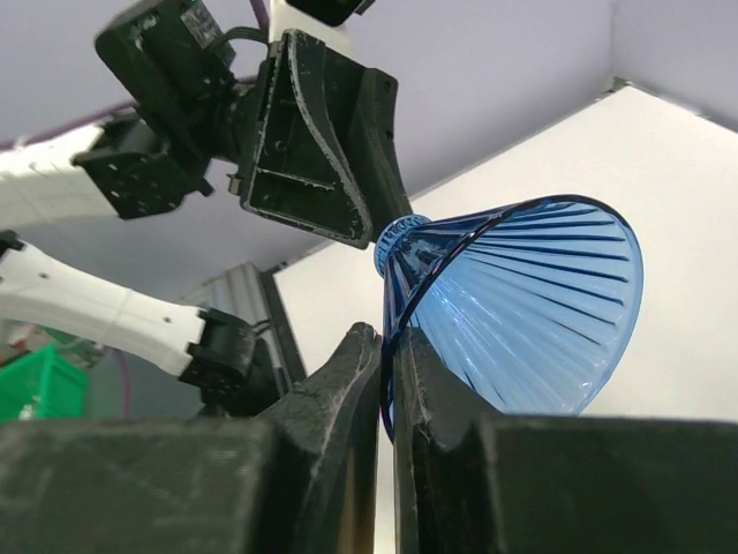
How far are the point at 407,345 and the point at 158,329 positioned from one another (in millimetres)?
474

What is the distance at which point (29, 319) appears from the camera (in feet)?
1.616

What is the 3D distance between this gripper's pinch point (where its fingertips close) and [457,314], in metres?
0.041

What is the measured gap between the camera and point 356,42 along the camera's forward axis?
714mm

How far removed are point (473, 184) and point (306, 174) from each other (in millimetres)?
595

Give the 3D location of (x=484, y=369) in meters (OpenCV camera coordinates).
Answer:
(0.042, 0.034, 0.178)

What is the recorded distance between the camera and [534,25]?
78.7 cm

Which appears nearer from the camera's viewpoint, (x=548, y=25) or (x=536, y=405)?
(x=536, y=405)

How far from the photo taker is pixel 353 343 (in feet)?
0.412

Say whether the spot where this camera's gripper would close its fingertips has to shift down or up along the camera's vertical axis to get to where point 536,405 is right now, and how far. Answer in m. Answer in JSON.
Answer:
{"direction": "down", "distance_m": 0.028}

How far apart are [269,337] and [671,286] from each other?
0.537 metres

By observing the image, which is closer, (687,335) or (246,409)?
(687,335)

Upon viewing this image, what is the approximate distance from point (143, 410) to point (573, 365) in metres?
0.702

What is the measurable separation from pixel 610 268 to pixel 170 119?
0.931 ft

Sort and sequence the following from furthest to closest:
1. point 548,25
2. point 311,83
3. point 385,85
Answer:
point 548,25, point 385,85, point 311,83

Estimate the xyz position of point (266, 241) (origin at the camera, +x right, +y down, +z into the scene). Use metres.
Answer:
(-0.174, -0.060, 0.866)

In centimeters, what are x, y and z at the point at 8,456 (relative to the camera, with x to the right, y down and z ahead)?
(-2.3, 1.2, 3.3)

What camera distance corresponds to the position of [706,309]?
52.6 centimetres

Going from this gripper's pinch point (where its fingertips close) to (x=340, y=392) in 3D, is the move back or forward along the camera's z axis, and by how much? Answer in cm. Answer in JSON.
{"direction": "back", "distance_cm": 5.7}

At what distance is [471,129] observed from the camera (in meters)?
0.867

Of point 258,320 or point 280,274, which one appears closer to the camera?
point 258,320

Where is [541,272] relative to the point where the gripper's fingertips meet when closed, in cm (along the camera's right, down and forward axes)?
(5.4, -1.9, 1.9)

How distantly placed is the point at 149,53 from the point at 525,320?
26.3 cm

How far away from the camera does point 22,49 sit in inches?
23.51

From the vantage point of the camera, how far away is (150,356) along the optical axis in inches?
21.37

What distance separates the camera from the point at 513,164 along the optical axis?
2.650 ft

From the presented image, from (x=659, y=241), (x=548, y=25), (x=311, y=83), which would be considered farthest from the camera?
(x=548, y=25)
